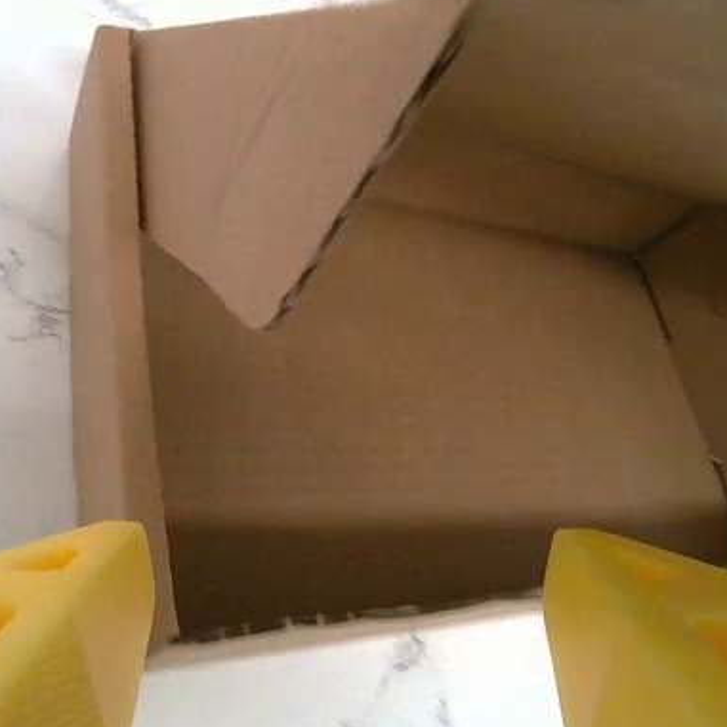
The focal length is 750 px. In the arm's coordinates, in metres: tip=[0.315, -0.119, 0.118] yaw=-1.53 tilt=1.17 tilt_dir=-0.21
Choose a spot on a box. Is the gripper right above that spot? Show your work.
Box: pixel (447, 270)
Spot straight below the gripper: (189, 642)
Error right in the picture ≈ 0.097 m
Error up in the picture ≈ 0.153 m
Picture right, in the arm's axes = (cos(yaw), sin(yaw)) = (cos(-1.53), sin(-1.53)) = (0.041, -0.999)
Picture up, in the arm's axes = (-sin(yaw), cos(yaw)) = (0.999, 0.041)
Move = error right × picture right + error up × picture up = 0.097 × (0.041, -0.999) + 0.153 × (0.999, 0.041) = (0.157, -0.091) m
Goal = tip + move = (0.315, -0.119) + (0.157, -0.091) = (0.472, -0.210) m
Length of the move = √(0.157² + (-0.091)²) = 0.181 m
Lined up (within 0.02 m)? 0.181 ≥ 0.02, so no
